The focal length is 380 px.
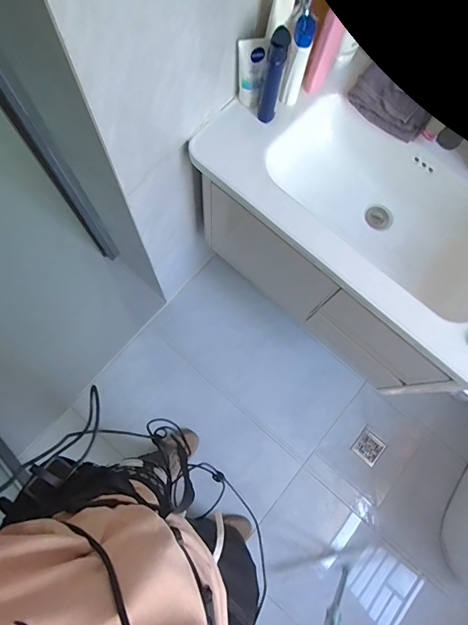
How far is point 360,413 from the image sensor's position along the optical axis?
4.878ft

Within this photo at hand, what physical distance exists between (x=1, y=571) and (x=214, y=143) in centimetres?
78.7

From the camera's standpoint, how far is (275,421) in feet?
4.982

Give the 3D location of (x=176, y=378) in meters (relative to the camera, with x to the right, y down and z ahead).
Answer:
(-0.243, 0.276, 1.574)

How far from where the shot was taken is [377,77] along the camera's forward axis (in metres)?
0.835

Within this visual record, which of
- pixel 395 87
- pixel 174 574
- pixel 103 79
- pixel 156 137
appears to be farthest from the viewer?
pixel 395 87

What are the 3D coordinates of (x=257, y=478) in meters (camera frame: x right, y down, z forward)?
(0.091, 0.638, 1.446)

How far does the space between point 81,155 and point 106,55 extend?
2.078ft

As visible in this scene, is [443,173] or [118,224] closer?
[443,173]

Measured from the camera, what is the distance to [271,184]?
0.903m

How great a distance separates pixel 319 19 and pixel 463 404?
146.5cm

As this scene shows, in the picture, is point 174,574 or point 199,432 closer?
point 174,574

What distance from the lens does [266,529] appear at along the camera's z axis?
1365mm

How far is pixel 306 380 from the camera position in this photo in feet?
5.059

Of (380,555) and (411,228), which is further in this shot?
(380,555)

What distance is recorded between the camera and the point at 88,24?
1.460 ft

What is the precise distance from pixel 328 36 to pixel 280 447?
4.260 ft

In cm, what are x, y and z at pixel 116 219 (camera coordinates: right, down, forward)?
(-43.3, -34.3, 138.1)

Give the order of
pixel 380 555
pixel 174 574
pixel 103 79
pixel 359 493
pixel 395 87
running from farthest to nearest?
1. pixel 359 493
2. pixel 380 555
3. pixel 395 87
4. pixel 103 79
5. pixel 174 574

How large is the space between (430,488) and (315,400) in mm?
530

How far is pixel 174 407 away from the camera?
1.560 meters

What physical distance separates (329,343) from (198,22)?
1212 mm

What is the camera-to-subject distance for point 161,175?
31.12 inches
